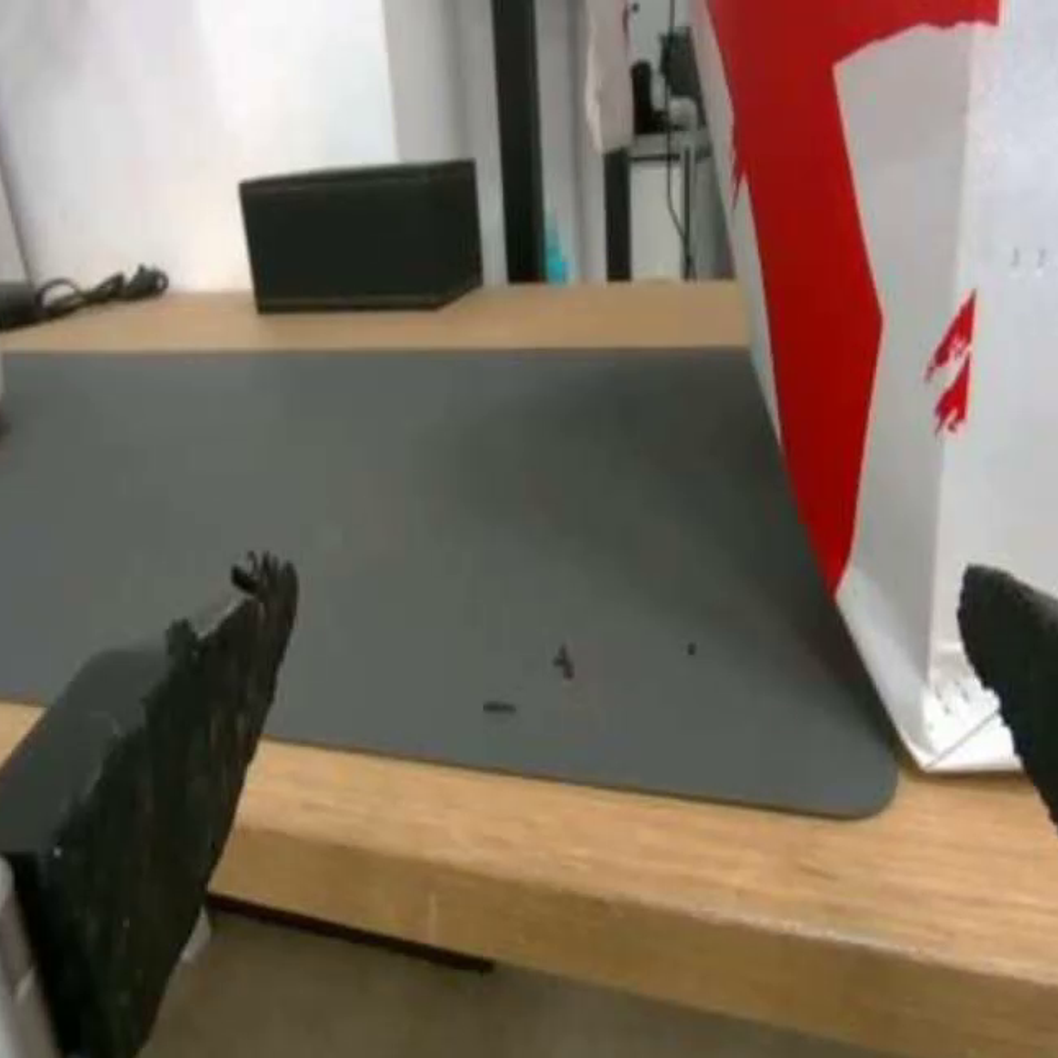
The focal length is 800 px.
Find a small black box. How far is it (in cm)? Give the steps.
Position in the image: (346, 239)
Edges: (249, 249), (478, 231)
Span in pixels = √((478 − 249)² + (249 − 231)²) = 230 px
Actual span ≈ 22.7 cm
Depth = focal length × actual span / span in pixels = 800 × 22.7 / 230 = 79.0 cm
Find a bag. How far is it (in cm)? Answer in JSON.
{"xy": [1039, 231], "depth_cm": 19.3}
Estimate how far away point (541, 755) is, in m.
0.26
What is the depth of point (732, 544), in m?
0.34
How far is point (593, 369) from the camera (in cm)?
55.3
